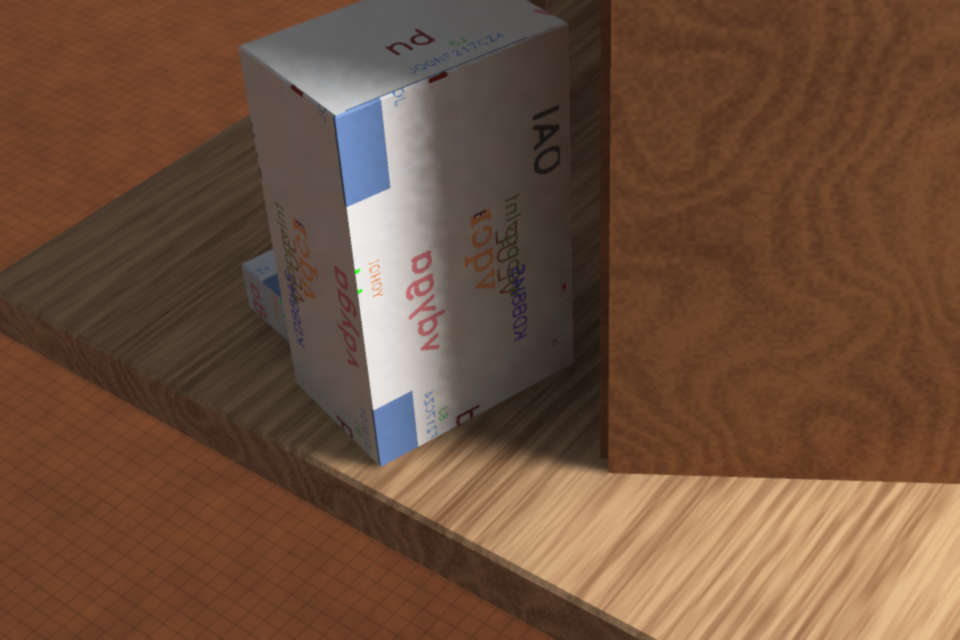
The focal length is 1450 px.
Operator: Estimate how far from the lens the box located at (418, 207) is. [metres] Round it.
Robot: ~0.5 meters.
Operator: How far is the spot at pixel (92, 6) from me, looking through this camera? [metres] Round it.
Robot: ~3.0 meters.
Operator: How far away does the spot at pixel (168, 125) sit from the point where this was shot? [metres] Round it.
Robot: ~2.6 meters.
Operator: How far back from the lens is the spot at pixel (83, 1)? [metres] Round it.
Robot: ~3.0 meters.
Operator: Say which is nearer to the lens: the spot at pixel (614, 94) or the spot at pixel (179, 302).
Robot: The spot at pixel (614, 94).
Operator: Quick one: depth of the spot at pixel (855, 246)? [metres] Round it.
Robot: ~0.5 meters.
